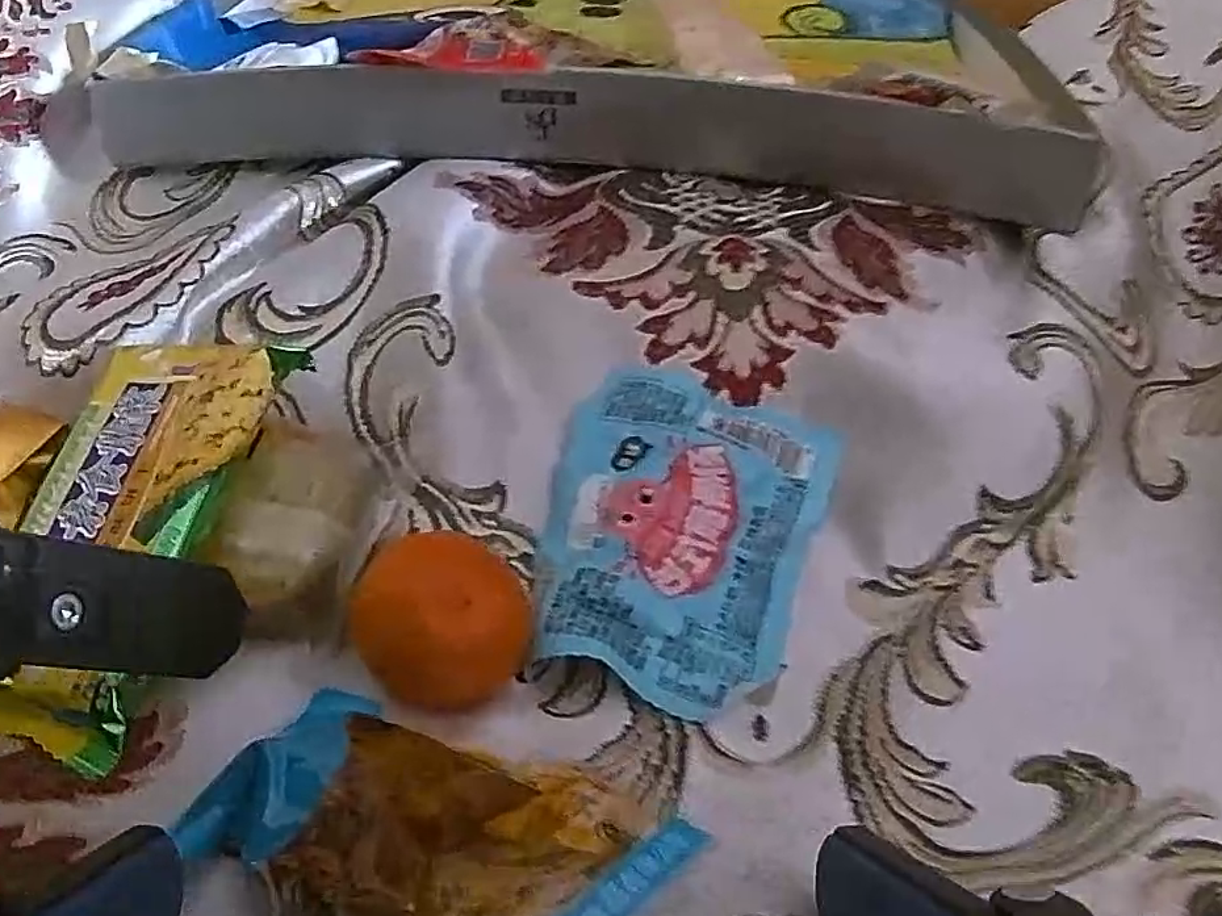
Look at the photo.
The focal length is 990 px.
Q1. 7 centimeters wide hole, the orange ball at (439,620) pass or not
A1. Yes.

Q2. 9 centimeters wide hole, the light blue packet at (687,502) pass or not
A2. Yes.

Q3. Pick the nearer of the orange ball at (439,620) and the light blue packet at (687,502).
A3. The orange ball.

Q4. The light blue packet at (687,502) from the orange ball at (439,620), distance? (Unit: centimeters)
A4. Roughly 6.8 centimeters.

